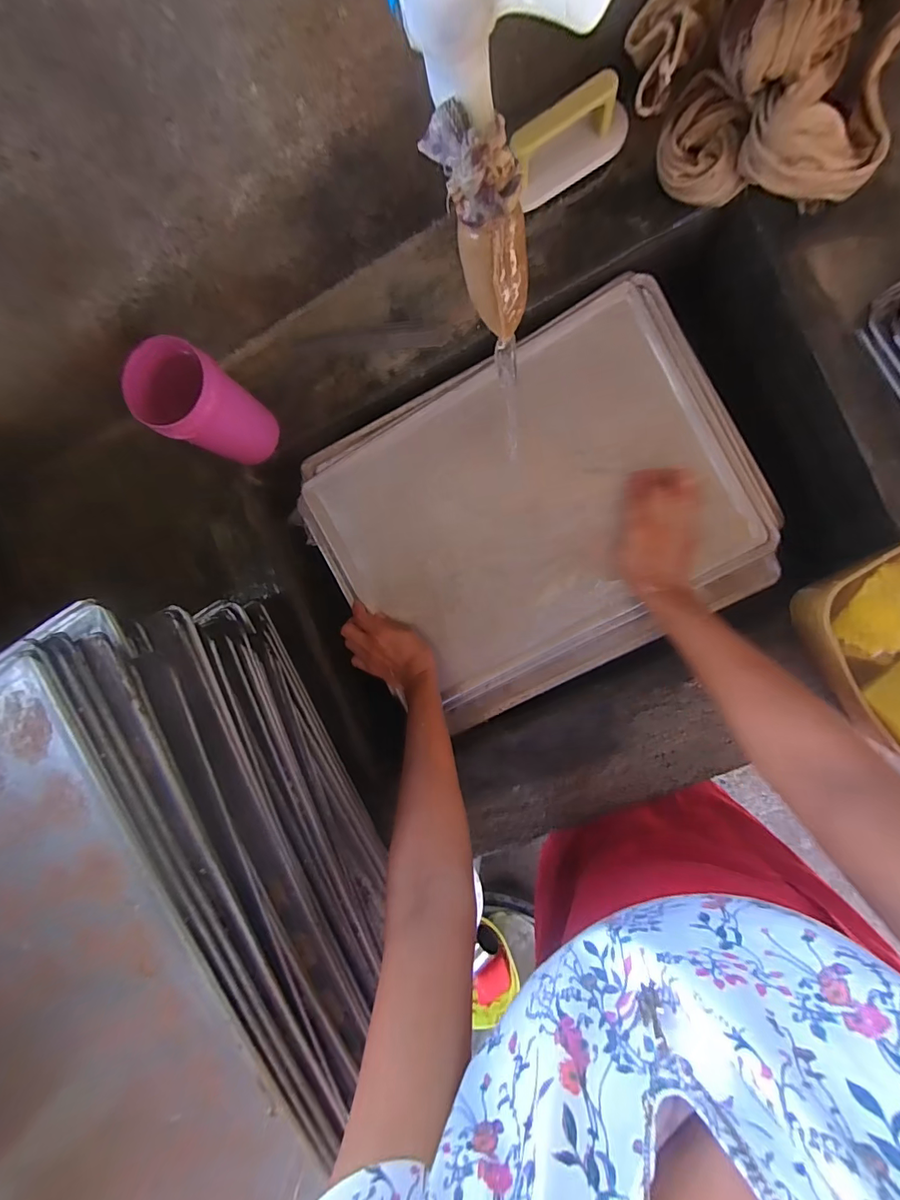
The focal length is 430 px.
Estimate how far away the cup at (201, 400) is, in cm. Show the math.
Opposite edges: (127, 359), (274, 453)
True size: about 18.8 cm
Apparent size = sqrt((274 - 127)^2 + (453 - 359)^2) = 174 px
Distance from the camera = focal length * true size / apparent size = 430 * 18.8 / 174 = 46.5 cm
